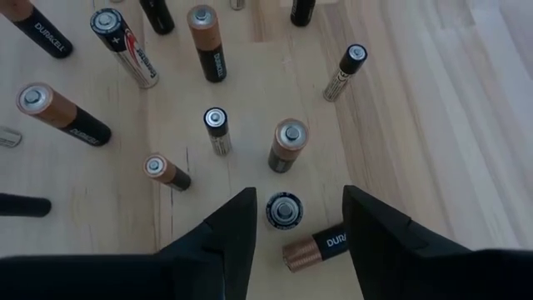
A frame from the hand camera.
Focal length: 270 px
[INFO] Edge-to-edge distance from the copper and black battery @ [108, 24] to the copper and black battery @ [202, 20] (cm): 2.7
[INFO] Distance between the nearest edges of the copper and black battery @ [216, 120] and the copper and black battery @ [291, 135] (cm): 2.1
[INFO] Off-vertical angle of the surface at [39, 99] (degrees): 82
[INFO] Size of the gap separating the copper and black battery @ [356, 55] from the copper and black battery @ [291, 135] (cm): 4.3
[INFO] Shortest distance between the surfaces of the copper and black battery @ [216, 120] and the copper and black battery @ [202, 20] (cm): 3.6
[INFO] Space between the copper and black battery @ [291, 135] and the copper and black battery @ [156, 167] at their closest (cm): 4.2
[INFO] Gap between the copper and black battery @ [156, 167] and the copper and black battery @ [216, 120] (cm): 1.9
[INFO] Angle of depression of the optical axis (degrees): 74
